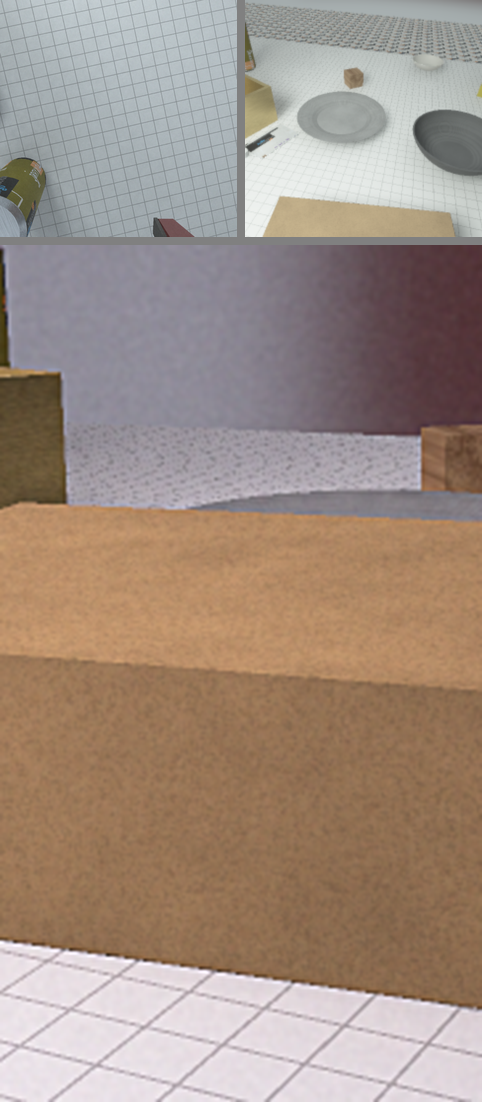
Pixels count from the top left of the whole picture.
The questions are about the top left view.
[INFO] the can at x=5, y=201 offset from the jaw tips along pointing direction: 6.4 centimetres
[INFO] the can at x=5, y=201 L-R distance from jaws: 4.3 centimetres left
